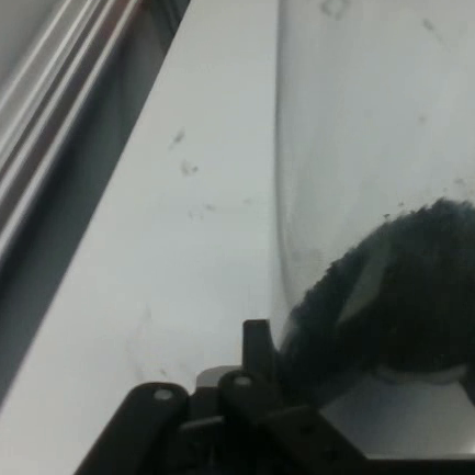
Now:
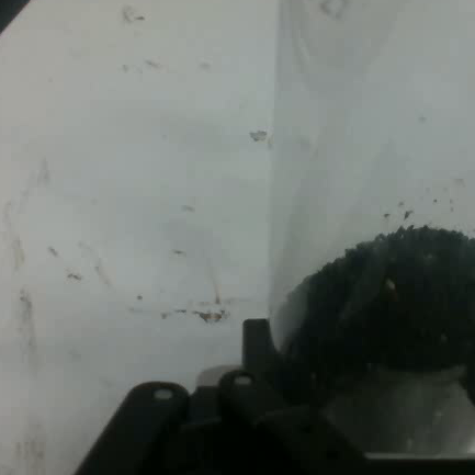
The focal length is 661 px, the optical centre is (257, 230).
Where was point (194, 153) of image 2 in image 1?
[250, 278]
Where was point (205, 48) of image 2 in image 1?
[247, 185]
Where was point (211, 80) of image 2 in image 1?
[254, 213]
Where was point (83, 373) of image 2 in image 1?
hidden
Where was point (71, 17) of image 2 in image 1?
[146, 178]
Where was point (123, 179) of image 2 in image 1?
[203, 309]
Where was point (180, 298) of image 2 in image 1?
hidden
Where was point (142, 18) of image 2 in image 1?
[196, 168]
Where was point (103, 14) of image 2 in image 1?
[168, 171]
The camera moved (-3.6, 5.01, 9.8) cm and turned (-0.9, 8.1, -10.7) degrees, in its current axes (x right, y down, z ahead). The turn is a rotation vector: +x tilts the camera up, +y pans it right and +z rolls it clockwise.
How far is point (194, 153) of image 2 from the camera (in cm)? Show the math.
In image 1: (250, 278)
Lens distortion: small
Corrected for the turn = (250, 278) rotated by (0.9, -8.1, 10.7) degrees = (148, 257)
Shift in y = 257 − 153 = 104 px
Pixels from centre = 257 − 230 = 27 px
Depth = (focal length × move down − pixels from centre × move ahead) ÷ shift = (661 × 5.01 − 27 × 9.8) ÷ 104 = (3311.61 − 264.6) ÷ 104 = 3047.01 ÷ 104 = 29.3 cm
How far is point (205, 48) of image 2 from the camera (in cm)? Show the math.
In image 1: (247, 185)
Lens distortion: small
Corrected for the turn = (247, 185) rotated by (0.9, -8.1, 10.7) degrees = (163, 164)
Shift in y = 164 − 48 = 116 px
Pixels from centre = 164 − 230 = -66 px
Depth = (focal length × move down − pixels from centre × move ahead) ÷ shift = (661 × 5.01 − (-66) × 9.8) ÷ 116 = (3311.61 − (-646.8)) ÷ 116 = 3958.41 ÷ 116 = 34.1 cm
